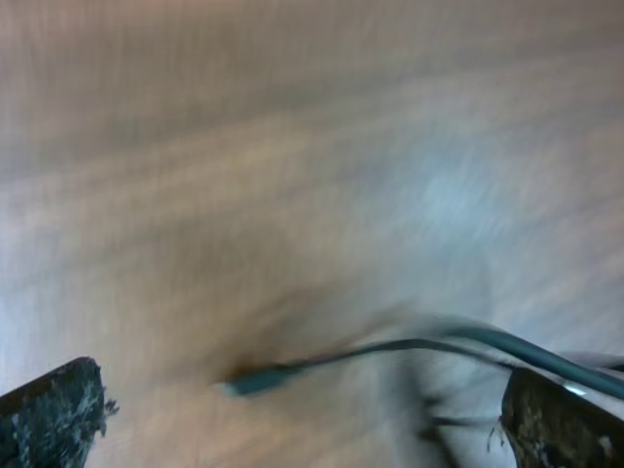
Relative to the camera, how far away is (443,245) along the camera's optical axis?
23.7 centimetres

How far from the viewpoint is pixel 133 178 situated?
0.591 feet

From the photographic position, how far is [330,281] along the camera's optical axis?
0.697 feet

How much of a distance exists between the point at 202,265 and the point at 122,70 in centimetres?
9.1

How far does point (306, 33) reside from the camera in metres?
0.208

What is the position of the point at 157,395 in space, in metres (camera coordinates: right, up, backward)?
(-0.068, -0.071, -0.183)

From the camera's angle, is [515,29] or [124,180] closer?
[124,180]

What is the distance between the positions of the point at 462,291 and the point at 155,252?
0.547ft

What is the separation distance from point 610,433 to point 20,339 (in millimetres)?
191

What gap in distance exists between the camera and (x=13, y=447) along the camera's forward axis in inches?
2.65

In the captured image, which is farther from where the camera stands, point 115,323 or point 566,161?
point 566,161

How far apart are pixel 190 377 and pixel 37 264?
3.13 inches

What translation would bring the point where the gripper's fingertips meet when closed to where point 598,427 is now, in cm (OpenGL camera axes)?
(4.8, 0.3, 2.8)

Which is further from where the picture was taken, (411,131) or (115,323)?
(411,131)

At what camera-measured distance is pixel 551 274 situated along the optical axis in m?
0.266

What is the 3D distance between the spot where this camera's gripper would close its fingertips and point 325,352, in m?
0.119

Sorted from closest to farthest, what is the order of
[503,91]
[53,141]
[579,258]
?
[53,141], [503,91], [579,258]

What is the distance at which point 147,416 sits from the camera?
18.2 cm

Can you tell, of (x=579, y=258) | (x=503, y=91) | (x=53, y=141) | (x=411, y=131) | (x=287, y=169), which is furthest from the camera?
(x=579, y=258)

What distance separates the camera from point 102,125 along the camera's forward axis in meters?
0.176

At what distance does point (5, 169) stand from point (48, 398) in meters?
0.127

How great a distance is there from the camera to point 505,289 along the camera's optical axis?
0.828 feet

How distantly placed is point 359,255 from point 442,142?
0.268 feet

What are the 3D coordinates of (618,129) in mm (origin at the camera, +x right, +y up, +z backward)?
(210, 72, -289)

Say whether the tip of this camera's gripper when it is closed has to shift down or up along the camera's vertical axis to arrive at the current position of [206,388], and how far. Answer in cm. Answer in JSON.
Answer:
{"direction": "down", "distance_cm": 3.6}

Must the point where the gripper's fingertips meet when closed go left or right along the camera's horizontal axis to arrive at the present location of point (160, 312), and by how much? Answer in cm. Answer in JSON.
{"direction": "left", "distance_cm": 6.5}

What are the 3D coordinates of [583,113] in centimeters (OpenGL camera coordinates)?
(17.9, 7.9, -27.7)
